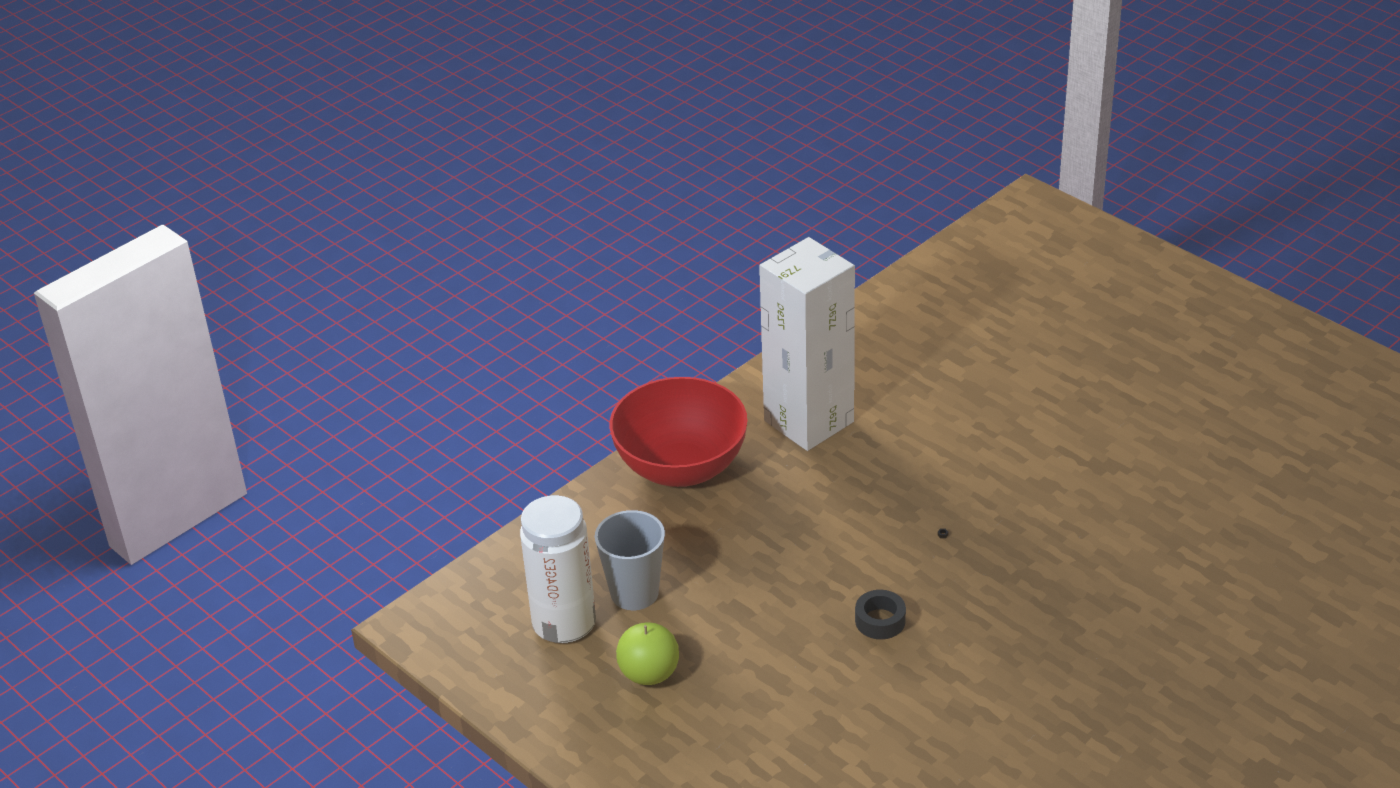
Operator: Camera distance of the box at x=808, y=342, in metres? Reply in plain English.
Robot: From the look of it, the box at x=808, y=342 is 2.25 metres from the camera.
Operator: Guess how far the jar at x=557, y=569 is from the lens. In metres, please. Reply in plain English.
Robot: From where the picture was taken, the jar at x=557, y=569 is about 2.07 metres away.
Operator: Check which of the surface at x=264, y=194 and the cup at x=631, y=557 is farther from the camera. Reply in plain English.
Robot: Comparing the cup at x=631, y=557 and the surface at x=264, y=194, the more distant object is the surface at x=264, y=194.
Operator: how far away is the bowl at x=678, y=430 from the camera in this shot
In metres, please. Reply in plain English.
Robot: The distance from the camera to the bowl at x=678, y=430 comes out to 2.36 metres.
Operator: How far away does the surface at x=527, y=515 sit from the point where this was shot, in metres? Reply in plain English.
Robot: The photo places the surface at x=527, y=515 at a depth of 2.07 metres.
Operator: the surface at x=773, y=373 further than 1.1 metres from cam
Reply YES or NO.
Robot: YES.
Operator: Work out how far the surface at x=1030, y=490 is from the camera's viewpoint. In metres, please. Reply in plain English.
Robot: Relative to the camera, the surface at x=1030, y=490 sits at a depth of 2.28 metres.
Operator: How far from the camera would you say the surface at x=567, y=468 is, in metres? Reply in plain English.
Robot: The z-distance from the camera to the surface at x=567, y=468 is 3.74 metres.
